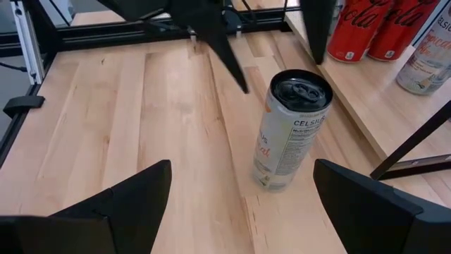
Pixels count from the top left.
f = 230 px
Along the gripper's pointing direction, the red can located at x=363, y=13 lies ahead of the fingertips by 10.9 inches.
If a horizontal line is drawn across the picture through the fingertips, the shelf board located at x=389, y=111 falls above it.
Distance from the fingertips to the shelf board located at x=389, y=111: 12.8 inches.
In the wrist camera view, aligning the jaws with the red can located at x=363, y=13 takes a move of 7.7 inches to the right and 3.8 inches up.
